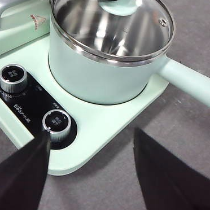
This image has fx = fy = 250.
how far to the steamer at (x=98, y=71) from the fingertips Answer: 166 mm
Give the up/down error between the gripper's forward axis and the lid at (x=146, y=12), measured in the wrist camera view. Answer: Up: 29 mm
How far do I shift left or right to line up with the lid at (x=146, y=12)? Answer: Right: 73 mm
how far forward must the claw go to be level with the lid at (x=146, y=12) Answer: 241 mm
